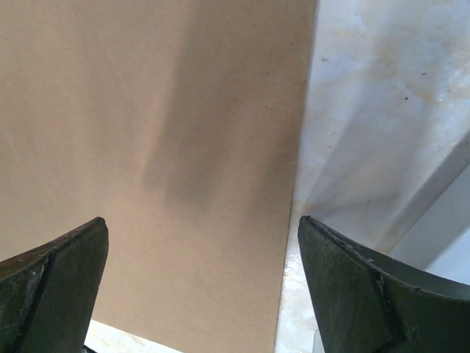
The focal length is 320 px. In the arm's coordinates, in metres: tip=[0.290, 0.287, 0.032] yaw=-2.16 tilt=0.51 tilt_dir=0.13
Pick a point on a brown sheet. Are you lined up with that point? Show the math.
Brown sheet: pixel (109, 108)
Where the gripper would land: (213, 206)
Gap right in the picture ~ -0.054 m
Gap up in the picture ~ 0.046 m
Picture right, in the arm's axes = (cos(yaw), sin(yaw)) = (cos(-2.16), sin(-2.16)) = (-0.556, -0.831)
Picture up, in the arm's axes = (-sin(yaw), cos(yaw)) = (0.831, -0.556)
Move = gap right * picture right + gap up * picture up = -0.054 * (-0.556, -0.831) + 0.046 * (0.831, -0.556) = (0.068, 0.019) m
New position = tip + move = (0.290, 0.287) + (0.068, 0.019) = (0.358, 0.306) m
Length of the move = sqrt(0.068**2 + 0.019**2) = 0.071 m
Lined up (within 0.02 m)? 0.071 >= 0.02, so no
